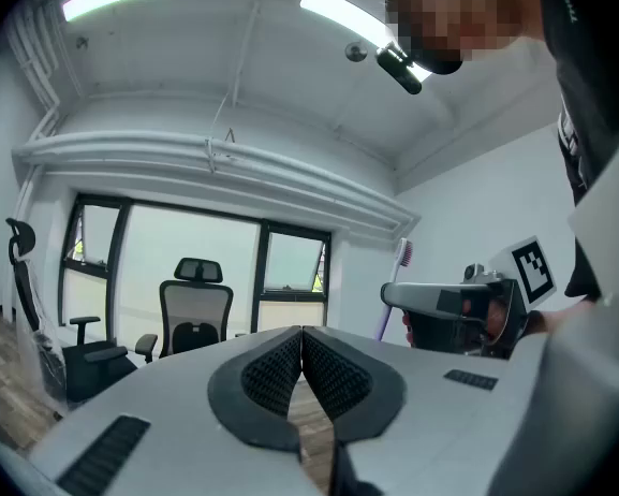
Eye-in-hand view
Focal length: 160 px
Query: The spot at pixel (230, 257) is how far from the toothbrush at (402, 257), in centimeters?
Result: 187.0 cm
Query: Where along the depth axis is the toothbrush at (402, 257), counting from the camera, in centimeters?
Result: 17.8 cm
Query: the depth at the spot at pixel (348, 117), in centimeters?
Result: 192.2 cm
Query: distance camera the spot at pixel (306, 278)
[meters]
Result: 2.165 m
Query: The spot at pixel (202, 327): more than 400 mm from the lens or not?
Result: Yes
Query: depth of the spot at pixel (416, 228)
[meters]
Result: 2.092 m
